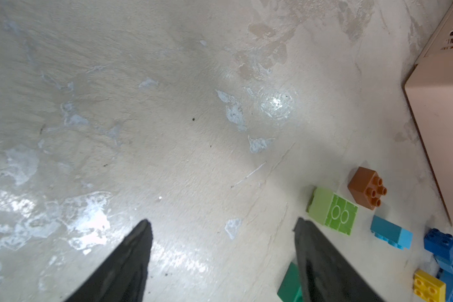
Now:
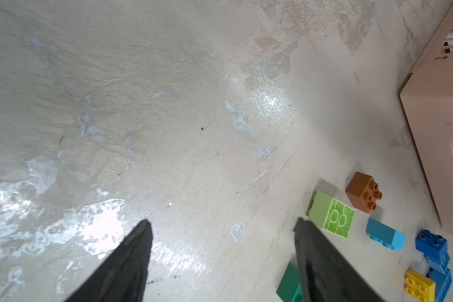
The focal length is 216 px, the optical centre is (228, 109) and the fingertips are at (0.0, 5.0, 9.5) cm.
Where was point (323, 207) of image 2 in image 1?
[324, 203]
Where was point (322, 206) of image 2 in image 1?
[323, 201]
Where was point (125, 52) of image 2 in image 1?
[109, 38]
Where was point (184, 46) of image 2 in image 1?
[173, 32]
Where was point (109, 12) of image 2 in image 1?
out of view
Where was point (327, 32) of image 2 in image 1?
[325, 20]
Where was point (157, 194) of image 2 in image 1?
[146, 187]
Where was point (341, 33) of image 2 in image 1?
[341, 22]
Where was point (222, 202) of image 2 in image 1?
[216, 196]
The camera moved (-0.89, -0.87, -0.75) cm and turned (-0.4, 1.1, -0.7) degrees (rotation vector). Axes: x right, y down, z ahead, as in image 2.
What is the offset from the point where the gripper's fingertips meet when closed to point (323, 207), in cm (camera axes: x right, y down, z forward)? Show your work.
Match in image 1: (324, 203)
Lens distortion: small
With the camera's turn undone = (324, 203) rotated by (0.4, -1.1, 0.7) degrees = (318, 202)
Parallax in x = 318 - 323 = -5 px, too small to triangulate
Estimated depth ≈ 21.8 cm
Right of the camera ≈ 9.7 cm
Down from the camera ≈ 9.4 cm
From the fingertips = (right, down, depth) - fingertips = (9.7, 9.4, 21.8) - (0.0, 5.0, 9.5) = (9.7, 4.4, 12.3) cm
Would the fingertips close on that exact spot? no
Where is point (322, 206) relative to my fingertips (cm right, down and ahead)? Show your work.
Match in image 1: (323, 201)
Lens distortion: small
With the camera's turn undone = (323, 201) rotated by (0.4, -1.1, 0.7) degrees = (317, 200)
Parallax in y = 200 - 206 = -6 px, too small to triangulate
Estimated depth ≈ 22.0 cm
Right of the camera ≈ 9.7 cm
Down from the camera ≈ 9.3 cm
From the fingertips = (right, down, depth) - fingertips = (9.7, 9.3, 22.0) - (0.0, 5.0, 9.5) = (9.7, 4.3, 12.5) cm
Would the fingertips close on that exact spot? no
